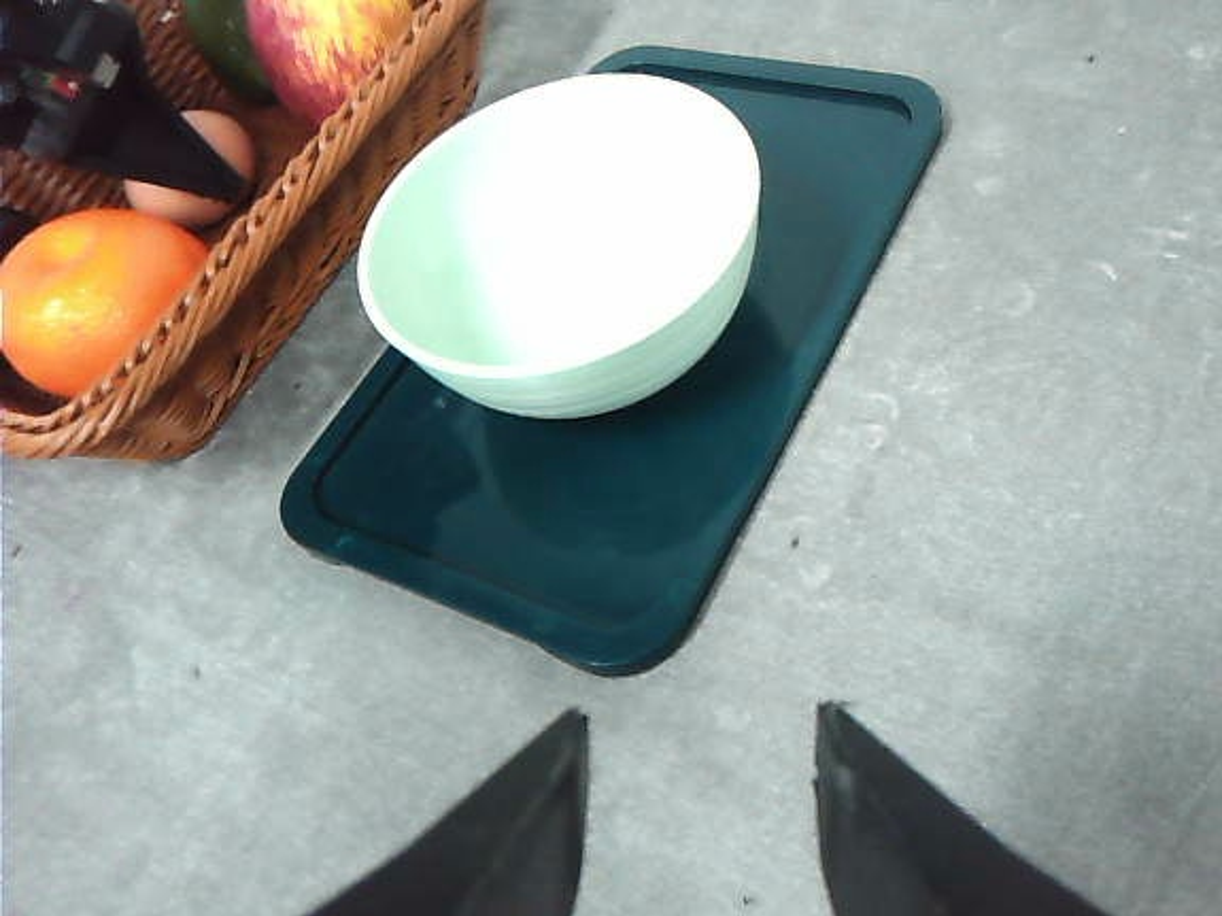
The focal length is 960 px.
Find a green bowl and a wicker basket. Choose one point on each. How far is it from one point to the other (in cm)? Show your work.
Green bowl: pixel (559, 234), depth ≈ 36.3 cm
Wicker basket: pixel (317, 211), depth ≈ 38.0 cm
Gap in the image plane ≈ 9.8 cm
Depth gap = 38.0 − 36.3 = 1.7 cm
Distance = √(gap in the image plane² + depth gap²) = √(9.8² + 1.7²) = 9.9 cm
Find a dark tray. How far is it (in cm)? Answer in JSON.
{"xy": [640, 530], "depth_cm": 31.3}
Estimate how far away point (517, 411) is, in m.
0.307
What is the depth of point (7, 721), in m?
0.332
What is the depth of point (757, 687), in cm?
28.3
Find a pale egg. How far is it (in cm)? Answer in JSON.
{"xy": [226, 145], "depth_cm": 40.4}
